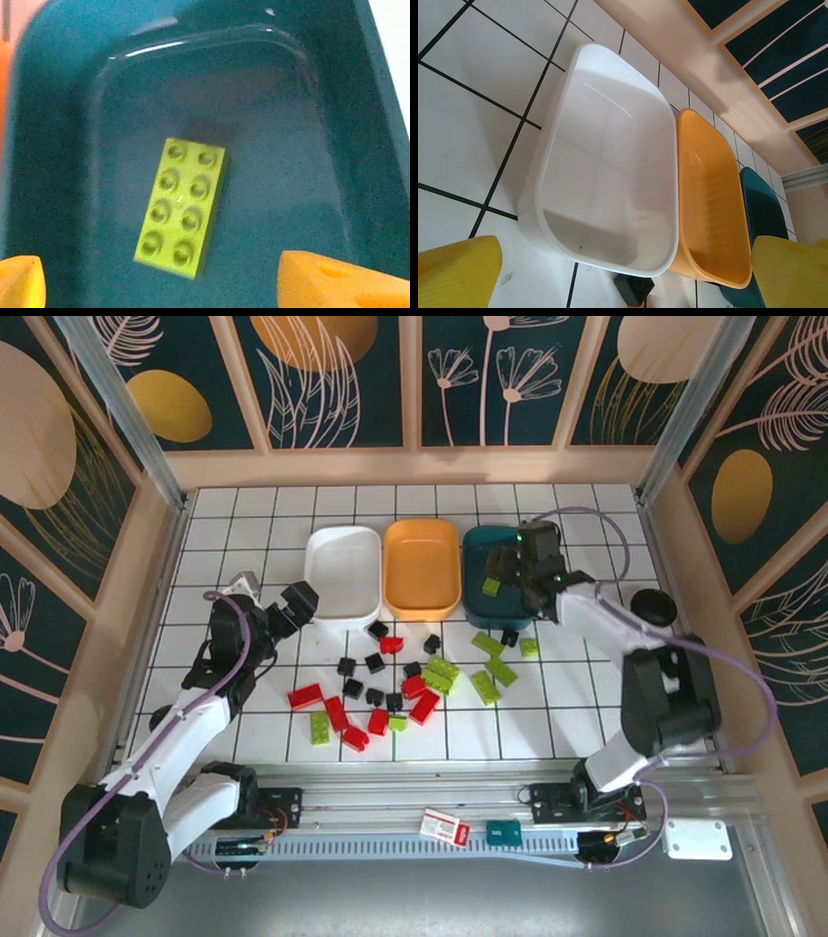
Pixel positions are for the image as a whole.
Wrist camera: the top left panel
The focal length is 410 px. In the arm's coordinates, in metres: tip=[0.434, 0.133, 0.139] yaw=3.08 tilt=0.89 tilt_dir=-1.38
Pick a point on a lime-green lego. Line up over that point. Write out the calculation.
Lime-green lego: pixel (181, 204)
Going straight down, the gripper lands at: (230, 283)
Gap right in the image ≈ -0.018 m
Gap up in the image ≈ 0.036 m
Image right, in the arm's axes = (cos(yaw), sin(yaw)) = (cos(3.08), sin(3.08)) = (-0.998, 0.062)
Image up, in the arm's axes = (-sin(yaw), cos(yaw)) = (-0.062, -0.998)
Move = gap right × image right + gap up × image up = -0.018 × (-0.998, 0.062) + 0.036 × (-0.062, -0.998) = (0.016, -0.037) m
Goal = tip + move = (0.434, 0.133) + (0.016, -0.037) = (0.450, 0.096) m
Length of the move = √(0.016² + (-0.037)²) = 0.040 m
Lined up before moving (within 0.02 m)? 0.040 ≥ 0.02, so no
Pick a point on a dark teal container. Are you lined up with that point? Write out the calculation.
Dark teal container: pixel (376, 111)
Going straight down, the gripper lands at: (230, 283)
Gap right in the image ≈ 0.068 m
Gap up in the image ≈ 0.059 m
Image right, in the arm's axes = (cos(yaw), sin(yaw)) = (cos(3.08), sin(3.08)) = (-0.998, 0.062)
Image up, in the arm's axes = (-sin(yaw), cos(yaw)) = (-0.062, -0.998)
Move = gap right × image right + gap up × image up = 0.068 × (-0.998, 0.062) + 0.059 × (-0.062, -0.998) = (-0.072, -0.055) m
Goal = tip + move = (0.434, 0.133) + (-0.072, -0.055) = (0.362, 0.078) m
Length of the move = √((-0.072)² + (-0.055)²) = 0.091 m
Lined up (within 0.02 m)? 0.091 ≥ 0.02, so no
